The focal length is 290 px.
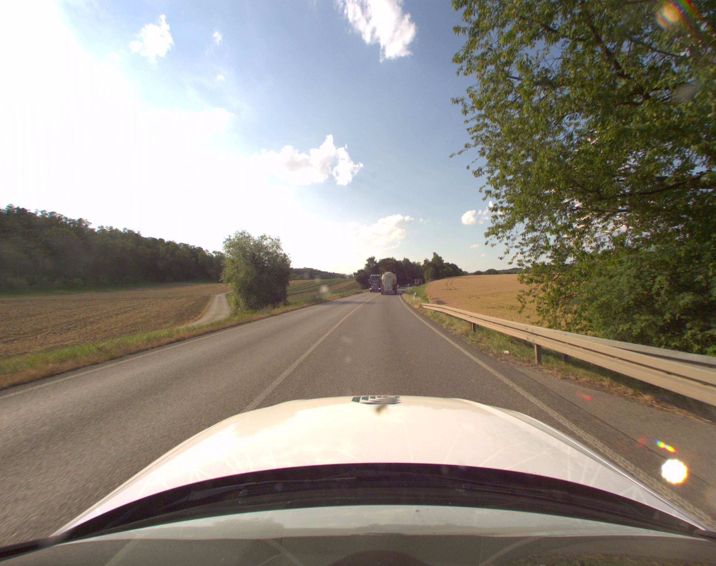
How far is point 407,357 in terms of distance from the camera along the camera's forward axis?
20.5ft

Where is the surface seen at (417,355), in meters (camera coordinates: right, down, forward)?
(1.32, 1.58, 6.47)

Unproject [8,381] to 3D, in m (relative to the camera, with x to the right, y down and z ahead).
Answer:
(-5.71, 1.60, 5.11)

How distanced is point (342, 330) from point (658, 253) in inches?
328

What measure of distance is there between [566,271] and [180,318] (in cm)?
3716

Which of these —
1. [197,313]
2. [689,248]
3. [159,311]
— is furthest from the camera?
[159,311]

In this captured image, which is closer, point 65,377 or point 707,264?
point 65,377

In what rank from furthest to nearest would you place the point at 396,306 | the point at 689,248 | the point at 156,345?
the point at 396,306
the point at 156,345
the point at 689,248

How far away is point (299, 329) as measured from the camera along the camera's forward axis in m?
10.9

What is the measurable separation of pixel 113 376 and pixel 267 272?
26.6m

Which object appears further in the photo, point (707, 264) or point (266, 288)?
point (266, 288)

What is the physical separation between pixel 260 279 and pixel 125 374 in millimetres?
25261

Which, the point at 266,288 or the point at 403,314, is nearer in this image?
the point at 403,314

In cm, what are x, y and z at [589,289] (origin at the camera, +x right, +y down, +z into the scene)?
(535, 16, 655)

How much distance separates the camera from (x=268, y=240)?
32.7 metres

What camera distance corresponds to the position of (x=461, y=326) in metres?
10.2

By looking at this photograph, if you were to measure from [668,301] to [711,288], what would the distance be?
592 mm

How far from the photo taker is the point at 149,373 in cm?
554

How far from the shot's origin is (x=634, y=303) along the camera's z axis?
6716 mm

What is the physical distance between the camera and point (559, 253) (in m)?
10.5

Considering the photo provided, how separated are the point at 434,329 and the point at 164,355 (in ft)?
26.2

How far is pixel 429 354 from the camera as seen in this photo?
6484 millimetres

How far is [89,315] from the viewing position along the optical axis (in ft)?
138
